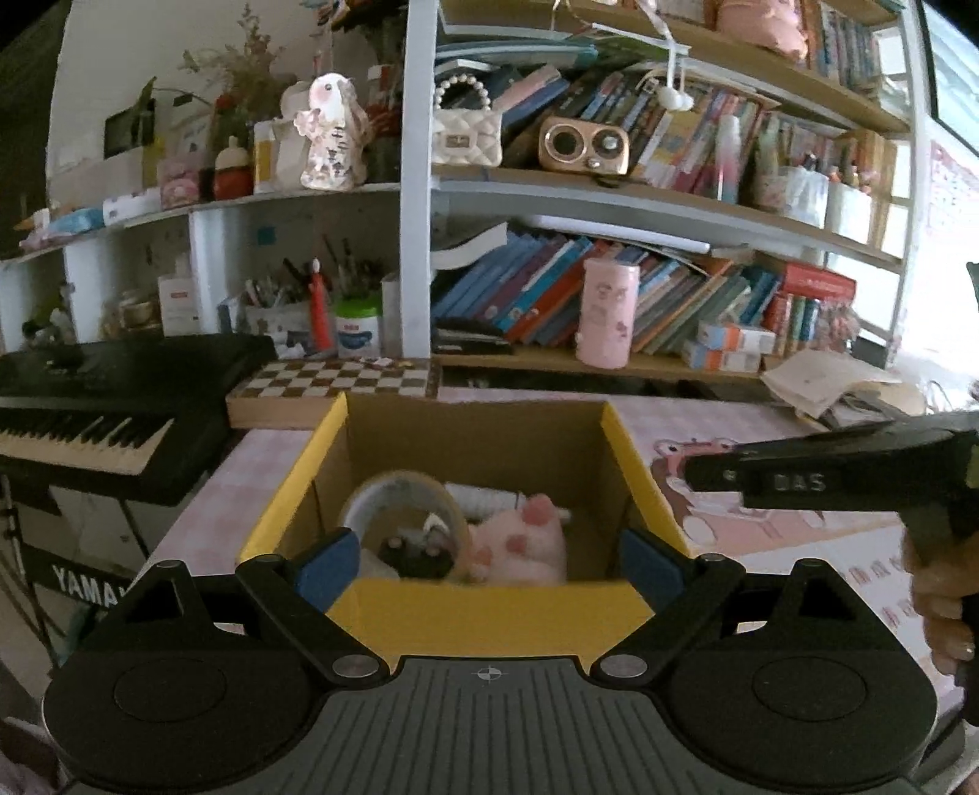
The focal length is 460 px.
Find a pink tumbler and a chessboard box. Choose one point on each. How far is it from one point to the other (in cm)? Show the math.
Pink tumbler: at (610, 291), depth ≈ 63.8 cm
Chessboard box: at (290, 395), depth ≈ 53.7 cm
Offset in the image plane ≈ 45.6 cm
Depth offset = 63.8 − 53.7 = 10.1 cm
Distance = √(offset in the image plane² + depth offset²) = √(45.6² + 10.1²) = 46.7 cm
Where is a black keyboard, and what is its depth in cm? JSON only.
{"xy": [127, 417], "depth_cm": 51.2}
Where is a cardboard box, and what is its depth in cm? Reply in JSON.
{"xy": [569, 451], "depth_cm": 40.2}
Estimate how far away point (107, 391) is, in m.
0.551
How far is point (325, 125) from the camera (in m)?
0.495
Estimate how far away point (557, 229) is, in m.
0.650
